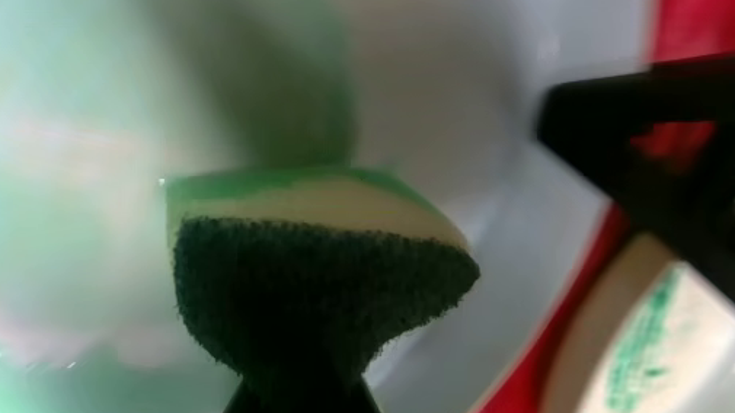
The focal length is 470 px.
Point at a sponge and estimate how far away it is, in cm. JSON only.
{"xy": [322, 262], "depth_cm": 6.1}
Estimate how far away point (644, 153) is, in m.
0.108
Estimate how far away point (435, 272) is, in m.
0.067
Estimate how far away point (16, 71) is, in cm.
7.6
